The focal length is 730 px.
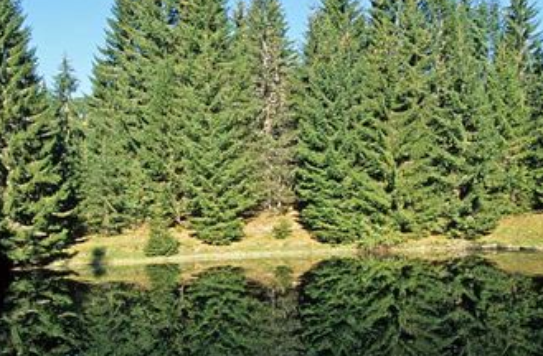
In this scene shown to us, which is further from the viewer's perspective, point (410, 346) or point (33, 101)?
point (33, 101)

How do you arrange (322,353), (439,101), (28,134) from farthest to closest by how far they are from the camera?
(439,101) > (28,134) > (322,353)

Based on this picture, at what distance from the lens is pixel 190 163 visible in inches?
1902

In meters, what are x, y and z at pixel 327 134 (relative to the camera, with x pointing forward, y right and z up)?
(48.59, 3.71, 2.85)

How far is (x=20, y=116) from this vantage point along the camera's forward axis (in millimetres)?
42896

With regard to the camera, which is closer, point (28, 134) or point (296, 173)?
point (28, 134)

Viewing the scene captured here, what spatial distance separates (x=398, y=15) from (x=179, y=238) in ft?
84.7

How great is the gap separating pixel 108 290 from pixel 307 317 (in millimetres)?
11574

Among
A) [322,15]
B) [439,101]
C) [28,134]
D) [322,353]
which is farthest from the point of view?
[322,15]

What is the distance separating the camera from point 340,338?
17673mm

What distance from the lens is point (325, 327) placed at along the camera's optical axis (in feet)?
63.0

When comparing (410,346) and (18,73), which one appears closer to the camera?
(410,346)

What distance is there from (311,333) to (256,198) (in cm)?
3177

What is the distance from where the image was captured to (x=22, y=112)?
143ft

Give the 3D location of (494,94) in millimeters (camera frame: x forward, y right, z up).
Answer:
(50196, 15118, 5600)

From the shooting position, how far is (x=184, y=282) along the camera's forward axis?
31.4m

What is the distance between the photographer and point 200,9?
5514 cm

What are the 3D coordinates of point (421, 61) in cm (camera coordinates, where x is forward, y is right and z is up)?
(5043, 1020, 784)

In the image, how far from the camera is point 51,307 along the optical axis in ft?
81.4

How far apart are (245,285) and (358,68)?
2400 cm

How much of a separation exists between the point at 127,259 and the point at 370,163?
16.3 meters

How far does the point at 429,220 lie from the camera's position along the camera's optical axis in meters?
45.5

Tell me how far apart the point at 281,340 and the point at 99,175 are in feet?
108
